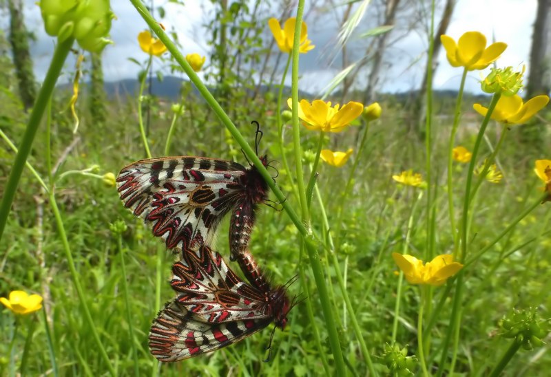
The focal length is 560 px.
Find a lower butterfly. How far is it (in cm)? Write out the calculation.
Location: (213, 307)
Opposite edges: (149, 331), (284, 286)
Apparent size = √((284 - 149)² + (331 - 286)²) = 142 px
True size ≈ 2.5 cm
Depth = focal length · true size / apparent size = 560 · 2.5 / 142 = 9.9 cm
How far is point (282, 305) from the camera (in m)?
0.10
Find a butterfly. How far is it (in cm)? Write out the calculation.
Location: (195, 197)
Opposite edges: (119, 192), (265, 200)
Apparent size = √((265 - 119)² + (200 - 192)²) = 146 px
True size ≈ 2.9 cm
Depth = focal length · true size / apparent size = 560 · 2.9 / 146 = 11.1 cm
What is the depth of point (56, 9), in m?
0.05
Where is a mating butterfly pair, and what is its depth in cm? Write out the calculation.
Location: (201, 267)
Opposite edges: (182, 158), (224, 346)
Apparent size = √((224 - 182)² + (346 - 158)²) = 193 px
True size ≈ 3.6 cm
Depth = focal length · true size / apparent size = 560 · 3.6 / 193 = 10.4 cm
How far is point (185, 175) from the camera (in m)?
0.11
